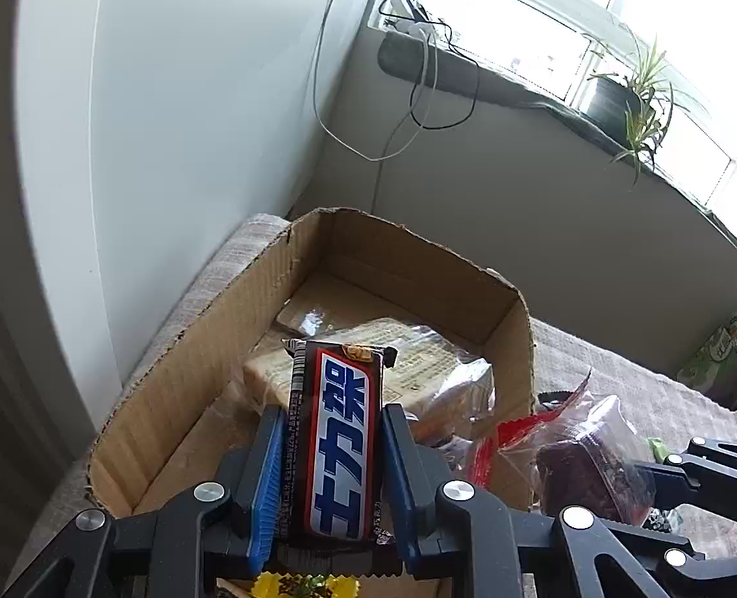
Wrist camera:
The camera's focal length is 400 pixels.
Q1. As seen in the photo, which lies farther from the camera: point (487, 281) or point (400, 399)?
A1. point (487, 281)

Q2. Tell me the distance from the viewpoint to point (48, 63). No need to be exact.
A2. The depth is 3 inches.

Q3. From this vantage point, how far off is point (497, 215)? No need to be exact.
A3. That's 29 inches.

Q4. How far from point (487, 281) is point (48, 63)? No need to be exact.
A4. The distance is about 11 inches.

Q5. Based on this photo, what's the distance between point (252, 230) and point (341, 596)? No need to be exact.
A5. Roughly 12 inches.

